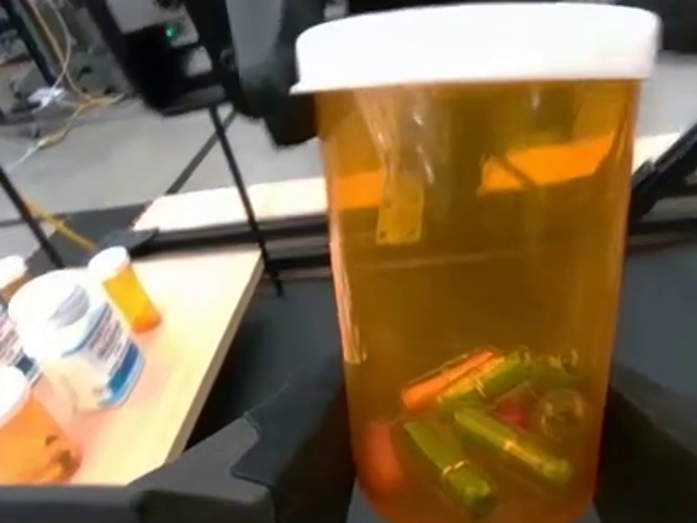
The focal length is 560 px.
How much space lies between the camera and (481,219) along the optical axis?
6.6 cm

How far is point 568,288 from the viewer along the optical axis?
69 mm

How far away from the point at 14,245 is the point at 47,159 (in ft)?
3.46

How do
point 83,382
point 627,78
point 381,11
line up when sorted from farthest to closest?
1. point 83,382
2. point 381,11
3. point 627,78

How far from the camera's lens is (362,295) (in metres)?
0.08

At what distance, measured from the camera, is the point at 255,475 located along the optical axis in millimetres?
61

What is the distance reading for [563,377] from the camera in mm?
72

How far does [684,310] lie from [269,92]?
39.1 centimetres

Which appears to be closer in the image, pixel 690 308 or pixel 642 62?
pixel 642 62

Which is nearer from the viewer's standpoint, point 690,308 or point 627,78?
point 627,78

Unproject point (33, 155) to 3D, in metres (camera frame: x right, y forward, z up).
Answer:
(-1.913, 3.648, 0.644)

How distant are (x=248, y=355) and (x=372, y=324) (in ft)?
1.27

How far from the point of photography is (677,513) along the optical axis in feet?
0.21

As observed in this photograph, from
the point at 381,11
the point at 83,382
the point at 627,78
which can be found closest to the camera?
the point at 627,78

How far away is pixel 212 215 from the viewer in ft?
2.10

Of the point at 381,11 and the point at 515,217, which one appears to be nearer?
the point at 515,217

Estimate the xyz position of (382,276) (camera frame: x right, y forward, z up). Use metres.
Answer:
(0.005, 0.072, -0.002)

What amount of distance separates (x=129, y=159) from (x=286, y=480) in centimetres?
344.7

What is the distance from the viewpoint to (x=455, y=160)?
0.06 m

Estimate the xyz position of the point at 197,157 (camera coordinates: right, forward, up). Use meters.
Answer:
(-0.778, 3.031, 0.540)

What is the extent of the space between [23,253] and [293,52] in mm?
2891

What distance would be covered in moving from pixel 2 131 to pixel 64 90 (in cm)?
51.3

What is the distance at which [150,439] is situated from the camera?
0.34 metres
